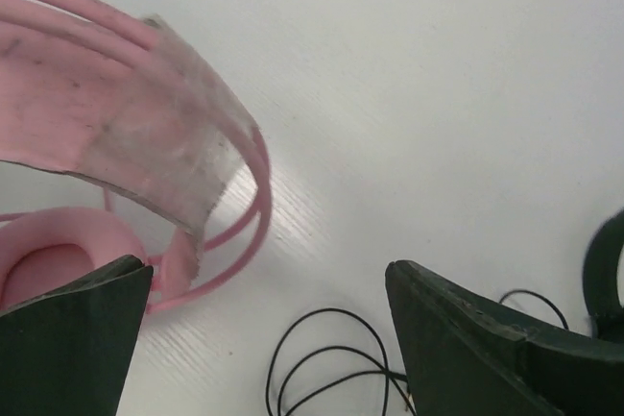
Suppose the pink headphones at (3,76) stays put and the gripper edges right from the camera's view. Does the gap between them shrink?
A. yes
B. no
B.

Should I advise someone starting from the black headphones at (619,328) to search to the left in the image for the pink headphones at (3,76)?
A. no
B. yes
B.

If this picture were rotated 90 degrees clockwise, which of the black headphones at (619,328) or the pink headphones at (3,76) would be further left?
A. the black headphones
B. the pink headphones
A.

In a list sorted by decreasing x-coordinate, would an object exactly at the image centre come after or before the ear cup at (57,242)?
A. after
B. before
B.

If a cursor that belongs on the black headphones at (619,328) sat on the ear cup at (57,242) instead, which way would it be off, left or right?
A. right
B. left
B.

